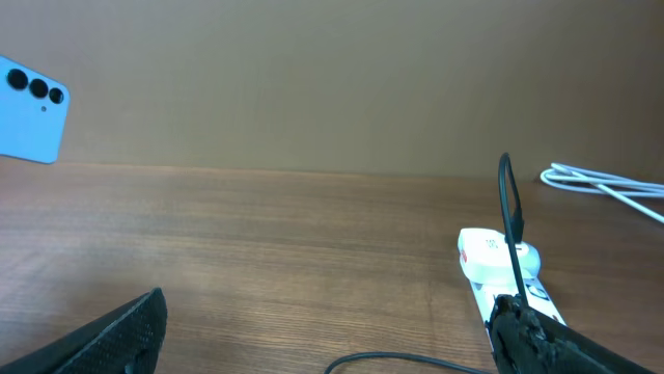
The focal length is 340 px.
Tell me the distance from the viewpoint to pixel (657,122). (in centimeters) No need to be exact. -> 54 centimeters
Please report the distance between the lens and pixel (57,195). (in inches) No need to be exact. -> 22 inches
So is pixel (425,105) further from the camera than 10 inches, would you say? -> yes
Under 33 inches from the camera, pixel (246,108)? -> yes
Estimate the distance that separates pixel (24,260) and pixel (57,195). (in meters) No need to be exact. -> 0.19 meters
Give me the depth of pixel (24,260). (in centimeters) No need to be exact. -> 41 centimeters
